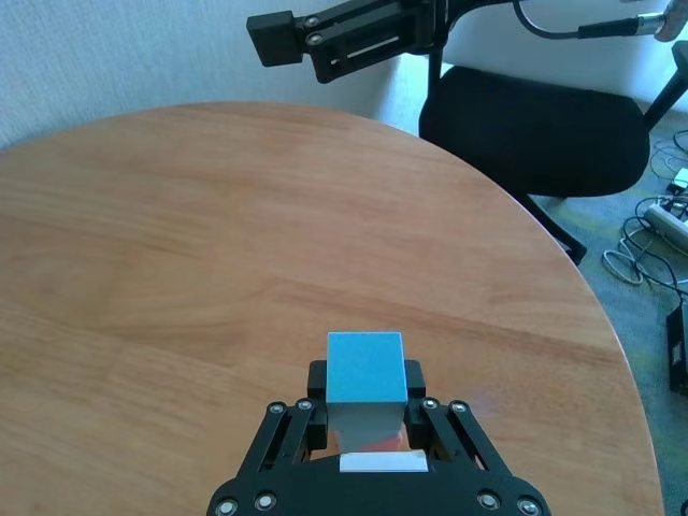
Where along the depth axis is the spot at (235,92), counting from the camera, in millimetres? 682 mm
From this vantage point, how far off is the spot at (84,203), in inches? 14.2 in
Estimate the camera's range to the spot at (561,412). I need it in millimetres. 241 mm
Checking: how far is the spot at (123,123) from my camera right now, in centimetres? 44.2 cm
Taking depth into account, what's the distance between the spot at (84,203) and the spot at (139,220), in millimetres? 59 mm
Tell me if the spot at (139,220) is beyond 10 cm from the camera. Yes
